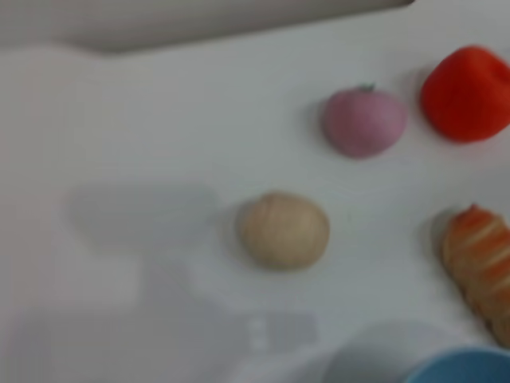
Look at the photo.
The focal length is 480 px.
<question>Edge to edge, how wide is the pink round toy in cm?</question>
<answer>Approx. 6.5 centimeters</answer>
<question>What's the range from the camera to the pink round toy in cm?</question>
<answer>Approx. 37.5 centimeters</answer>
